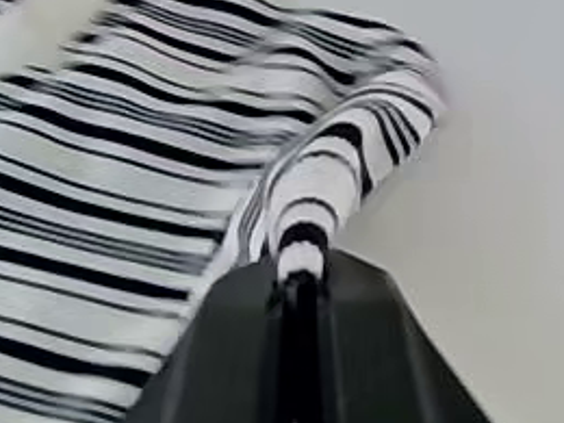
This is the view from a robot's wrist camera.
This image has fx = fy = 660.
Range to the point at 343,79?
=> 166 mm
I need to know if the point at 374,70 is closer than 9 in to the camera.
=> yep
